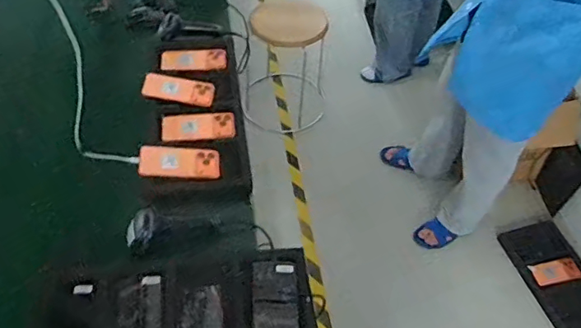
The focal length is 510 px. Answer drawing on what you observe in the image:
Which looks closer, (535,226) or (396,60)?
(535,226)

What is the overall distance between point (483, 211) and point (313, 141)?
30.70 inches

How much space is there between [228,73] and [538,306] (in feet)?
3.807

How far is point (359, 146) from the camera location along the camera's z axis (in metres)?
2.229

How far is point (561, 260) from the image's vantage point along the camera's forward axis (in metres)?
1.636

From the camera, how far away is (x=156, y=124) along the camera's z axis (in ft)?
3.751

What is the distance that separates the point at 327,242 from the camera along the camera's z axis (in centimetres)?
176.2

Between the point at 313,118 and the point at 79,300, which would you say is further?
the point at 313,118

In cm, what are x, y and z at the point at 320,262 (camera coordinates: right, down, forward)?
(10.1, 33.5, 173.7)

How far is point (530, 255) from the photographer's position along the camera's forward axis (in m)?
1.666

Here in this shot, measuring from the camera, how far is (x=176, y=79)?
1233 mm

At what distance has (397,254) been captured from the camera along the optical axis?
1.730 m

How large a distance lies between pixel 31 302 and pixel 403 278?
3.886 feet

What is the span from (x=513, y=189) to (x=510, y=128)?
473 mm

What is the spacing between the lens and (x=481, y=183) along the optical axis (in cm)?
161.9

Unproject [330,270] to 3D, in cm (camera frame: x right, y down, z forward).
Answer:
(13.2, 35.7, 171.0)

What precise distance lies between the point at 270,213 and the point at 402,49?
0.994 m

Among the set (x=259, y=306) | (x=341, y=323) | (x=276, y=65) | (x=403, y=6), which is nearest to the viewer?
(x=259, y=306)

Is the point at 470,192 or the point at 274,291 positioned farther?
the point at 470,192

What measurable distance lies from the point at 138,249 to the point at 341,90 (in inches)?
59.41

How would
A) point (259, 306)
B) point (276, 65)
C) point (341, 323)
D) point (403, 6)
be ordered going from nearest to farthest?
point (259, 306), point (341, 323), point (403, 6), point (276, 65)

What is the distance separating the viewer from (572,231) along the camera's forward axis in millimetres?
1717

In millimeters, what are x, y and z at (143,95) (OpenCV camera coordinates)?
(-344, -161, 1163)
